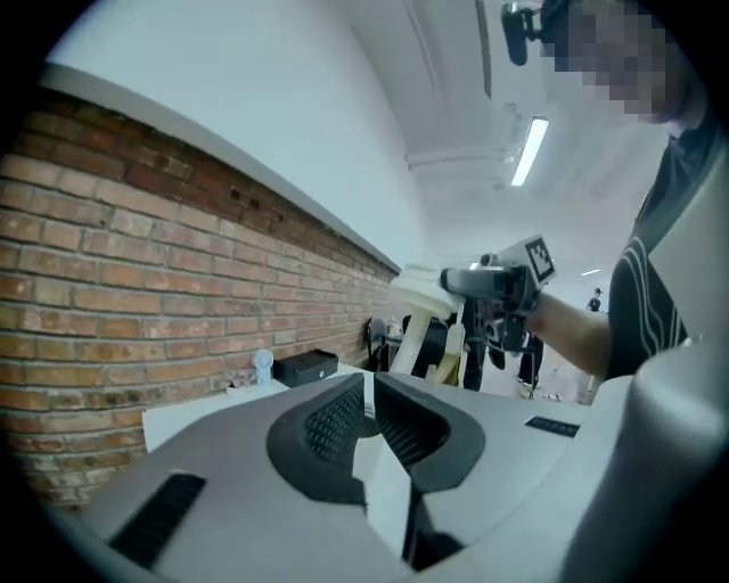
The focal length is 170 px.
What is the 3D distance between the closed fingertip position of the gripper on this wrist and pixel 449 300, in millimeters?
103

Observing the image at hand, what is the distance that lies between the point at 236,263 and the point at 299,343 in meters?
0.414

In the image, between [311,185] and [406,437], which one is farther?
[311,185]

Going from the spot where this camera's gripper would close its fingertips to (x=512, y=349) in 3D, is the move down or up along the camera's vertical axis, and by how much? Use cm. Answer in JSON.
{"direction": "down", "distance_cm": 2.2}

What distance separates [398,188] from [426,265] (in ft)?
5.222

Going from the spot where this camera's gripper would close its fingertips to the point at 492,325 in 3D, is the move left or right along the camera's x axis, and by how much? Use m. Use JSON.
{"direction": "right", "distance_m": 0.157}

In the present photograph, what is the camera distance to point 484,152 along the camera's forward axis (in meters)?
1.328

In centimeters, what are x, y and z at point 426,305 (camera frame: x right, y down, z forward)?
(6.3, 1.5, 17.0)

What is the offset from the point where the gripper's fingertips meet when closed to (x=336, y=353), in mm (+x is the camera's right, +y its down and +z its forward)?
(-172, 310, 843)

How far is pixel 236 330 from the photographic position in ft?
1.512

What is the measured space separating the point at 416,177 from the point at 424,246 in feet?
3.815

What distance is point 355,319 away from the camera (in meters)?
1.141

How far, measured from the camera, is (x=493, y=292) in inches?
6.30

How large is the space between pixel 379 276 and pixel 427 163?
158.6 cm

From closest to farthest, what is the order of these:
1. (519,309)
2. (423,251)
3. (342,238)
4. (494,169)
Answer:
(519,309), (342,238), (494,169), (423,251)

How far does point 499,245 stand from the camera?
2.645 metres

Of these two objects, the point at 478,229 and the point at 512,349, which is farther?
the point at 478,229

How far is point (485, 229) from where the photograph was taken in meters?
2.722

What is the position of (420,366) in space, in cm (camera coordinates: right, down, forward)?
(42.7, 57.8, 122.2)

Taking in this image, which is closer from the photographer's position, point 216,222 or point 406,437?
point 406,437

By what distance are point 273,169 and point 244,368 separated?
0.627 meters

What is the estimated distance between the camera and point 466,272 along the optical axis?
0.159 metres

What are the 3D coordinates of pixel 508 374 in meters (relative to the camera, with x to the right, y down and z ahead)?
(2.179, 1.267, 2.012)

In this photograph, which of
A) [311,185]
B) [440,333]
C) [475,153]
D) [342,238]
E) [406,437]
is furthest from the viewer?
[475,153]

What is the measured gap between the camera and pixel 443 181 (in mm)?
2384

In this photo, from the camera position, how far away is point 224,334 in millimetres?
427

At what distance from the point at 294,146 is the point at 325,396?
66.4 centimetres
